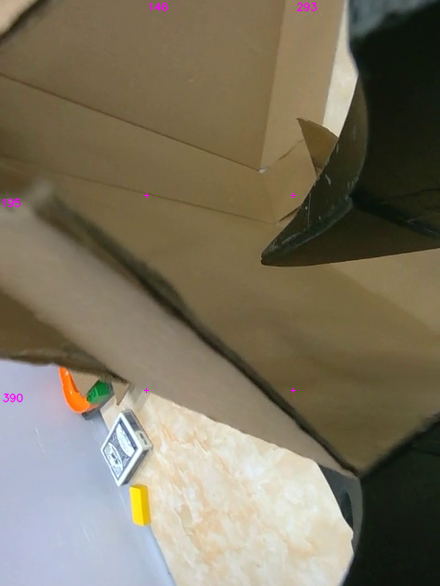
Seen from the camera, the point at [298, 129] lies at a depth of 14.7 inches.
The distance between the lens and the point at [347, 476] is 2.8 inches.
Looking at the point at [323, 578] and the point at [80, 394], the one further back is the point at [80, 394].
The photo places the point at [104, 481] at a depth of 22.5 inches.
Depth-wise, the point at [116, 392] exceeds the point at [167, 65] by 9.0 inches.
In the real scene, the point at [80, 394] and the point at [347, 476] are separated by 23.8 inches, point to point.
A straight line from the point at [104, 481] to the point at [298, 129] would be 21.1 inches long.
